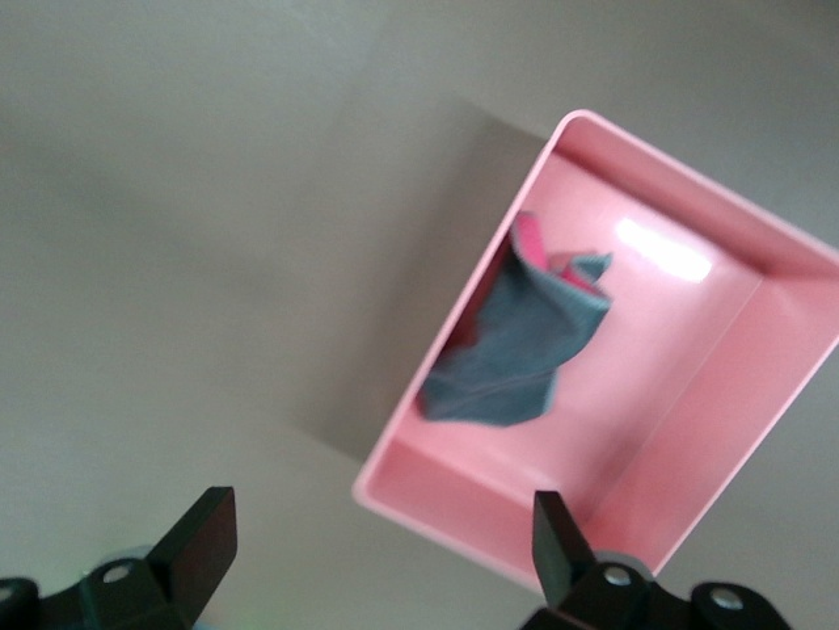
### how far should the hand go to the side and up or down to be in front of the cloth @ (x=540, y=314)
A) 4.2 inches left, 1.3 inches up
B) 4.2 inches right, 1.3 inches up
C) 4.2 inches right, 1.3 inches down
D) 4.2 inches left, 1.3 inches down
B

### Work out how far the cloth @ (x=540, y=314) is from the camera's viewpoint.
A) 8.9 inches
B) 15.7 inches
B

